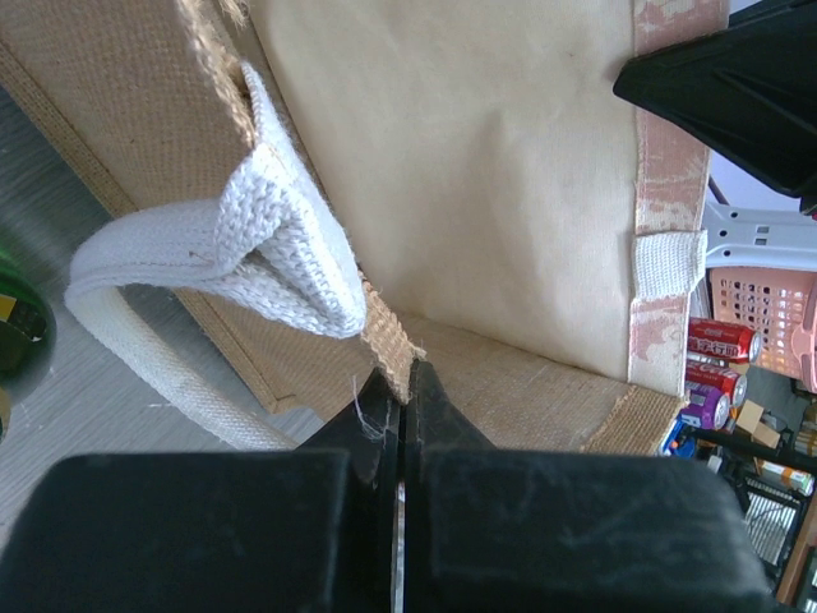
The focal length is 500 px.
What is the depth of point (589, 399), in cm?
28.2
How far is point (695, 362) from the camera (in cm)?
82.8
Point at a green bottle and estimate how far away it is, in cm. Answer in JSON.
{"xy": [27, 318], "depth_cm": 19.3}
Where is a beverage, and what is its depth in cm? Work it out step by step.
Pixel: (716, 339)
Edges: (719, 357), (727, 324)
Apparent span = sqrt((727 - 719)^2 + (357 - 324)^2) = 34 px
Physical span ≈ 5.7 cm
Distance from the camera = focal length * physical span / apparent span = 500 * 5.7 / 34 = 83.8 cm
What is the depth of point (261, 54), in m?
0.270
